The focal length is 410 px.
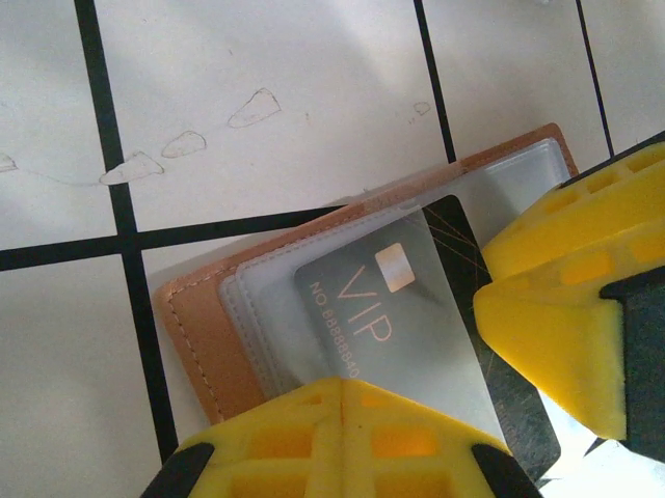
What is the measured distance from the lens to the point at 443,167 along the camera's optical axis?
0.133 metres

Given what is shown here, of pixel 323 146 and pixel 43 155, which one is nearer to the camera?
pixel 43 155

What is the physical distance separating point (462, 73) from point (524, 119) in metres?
0.033

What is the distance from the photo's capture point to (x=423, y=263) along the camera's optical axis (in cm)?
11.1

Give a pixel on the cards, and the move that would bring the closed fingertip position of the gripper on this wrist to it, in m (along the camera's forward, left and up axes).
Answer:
[384, 311], offset (0.011, -0.012, 0.019)

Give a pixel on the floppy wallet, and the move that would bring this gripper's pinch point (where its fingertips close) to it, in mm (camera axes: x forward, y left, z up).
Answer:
[197, 333], offset (-3, 31, 16)

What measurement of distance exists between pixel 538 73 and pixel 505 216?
2.70 inches

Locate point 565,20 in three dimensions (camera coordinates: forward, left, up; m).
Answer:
(0.178, -0.103, 0.102)

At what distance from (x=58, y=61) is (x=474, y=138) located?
0.397ft

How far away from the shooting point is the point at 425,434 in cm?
7.0

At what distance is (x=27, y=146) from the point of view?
8.1 centimetres

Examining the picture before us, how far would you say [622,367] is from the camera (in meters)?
0.076

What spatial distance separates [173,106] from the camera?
95 mm

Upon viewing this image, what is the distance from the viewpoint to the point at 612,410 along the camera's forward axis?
0.080 metres

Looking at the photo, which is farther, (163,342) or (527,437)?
(527,437)

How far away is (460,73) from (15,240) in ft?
0.453

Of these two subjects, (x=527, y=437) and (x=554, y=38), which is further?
(x=554, y=38)

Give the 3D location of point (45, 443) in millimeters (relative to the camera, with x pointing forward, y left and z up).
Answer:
(77, 54, -36)

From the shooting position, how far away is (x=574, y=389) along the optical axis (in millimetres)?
85
